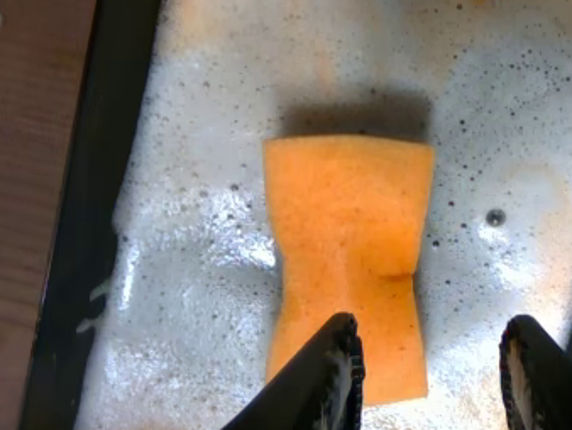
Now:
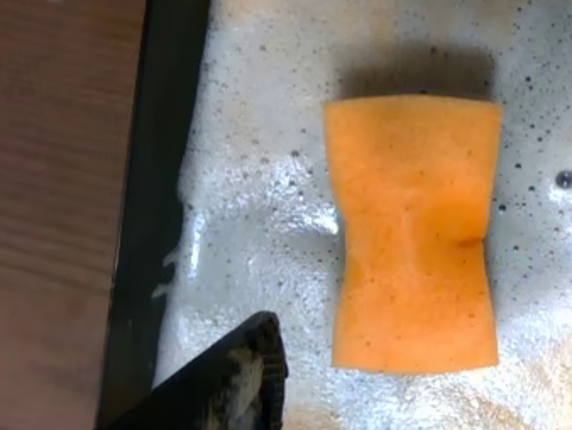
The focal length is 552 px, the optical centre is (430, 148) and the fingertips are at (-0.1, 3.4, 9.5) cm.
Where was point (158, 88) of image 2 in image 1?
[97, 121]
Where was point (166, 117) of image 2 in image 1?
[104, 149]
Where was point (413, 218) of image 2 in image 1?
[348, 253]
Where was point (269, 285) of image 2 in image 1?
[204, 317]
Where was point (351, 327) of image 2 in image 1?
[284, 360]
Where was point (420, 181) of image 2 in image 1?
[356, 218]
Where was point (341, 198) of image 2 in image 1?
[278, 233]
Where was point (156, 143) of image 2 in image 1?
[93, 174]
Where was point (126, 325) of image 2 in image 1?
[49, 360]
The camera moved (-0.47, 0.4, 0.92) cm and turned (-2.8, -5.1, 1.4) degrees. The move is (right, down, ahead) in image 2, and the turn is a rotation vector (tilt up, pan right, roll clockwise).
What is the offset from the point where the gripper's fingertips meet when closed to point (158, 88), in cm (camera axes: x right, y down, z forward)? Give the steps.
Match in image 1: (97, 121)
Lens distortion: small
With the camera's turn undone = (97, 121) rotated by (2.8, 5.1, -1.4) degrees = (159, 103)
Shift in y = 103 - 88 = 15 px
Pixels from centre = 103 - 148 = -45 px
Depth = (focal length * move down - pixels from centre * move ahead) / shift = (552 * 0.4 - (-45) * 0.92) / 15 = (220.8 - (-41.4)) / 15 = 262.2 / 15 = 17.5 cm
Right of the camera = (x - centre x) * depth / focal length = (158 - 430) * 17.5 / 552 = -8.6 cm
Down from the camera = (y - centre y) * depth / focal length = (88 - 148) * 17.5 / 552 = -1.9 cm
From the fingertips = (right, down, depth) - fingertips = (-8.6, -1.9, 17.5) - (-0.1, 3.4, 9.5) = (-8.5, -5.3, 8.0) cm
Would the fingertips close on that exact spot? no
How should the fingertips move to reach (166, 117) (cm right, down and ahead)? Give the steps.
Match in image 1: (104, 149)
Lens distortion: small
With the camera's turn undone = (104, 149) rotated by (2.8, 5.1, -1.4) degrees = (167, 130)
Shift in y = 130 - 117 = 13 px
Pixels from centre = 130 - 148 = -18 px
Depth = (focal length * move down - pixels from centre * move ahead) / shift = (552 * 0.4 - (-18) * 0.92) / 13 = (220.8 - (-16.56)) / 13 = 237.36 / 13 = 18.3 cm
Right of the camera = (x - centre x) * depth / focal length = (166 - 430) * 18.3 / 552 = -8.8 cm
Down from the camera = (y - centre y) * depth / focal length = (117 - 148) * 18.3 / 552 = -1.0 cm
From the fingertips = (right, down, depth) - fingertips = (-8.8, -1.0, 18.3) - (-0.1, 3.4, 9.5) = (-8.7, -4.4, 8.8) cm
Would the fingertips close on that exact spot? no
